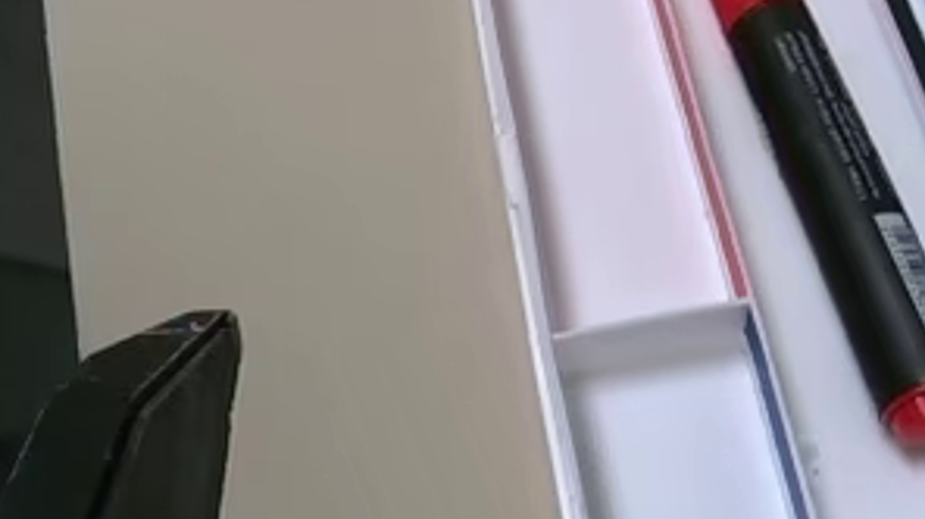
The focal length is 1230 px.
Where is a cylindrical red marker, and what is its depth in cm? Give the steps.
Location: (882, 286)
Edges: (792, 194), (879, 158)
Size in the image = sqrt((879 - 792)**2 + (194 - 158)**2) = 94 px
True size ~ 1.7 cm
Depth = focal length * true size / size in the image = 1230 * 1.7 / 94 = 22.2 cm
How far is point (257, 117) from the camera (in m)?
0.267
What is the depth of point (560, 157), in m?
0.251
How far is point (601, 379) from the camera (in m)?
0.225
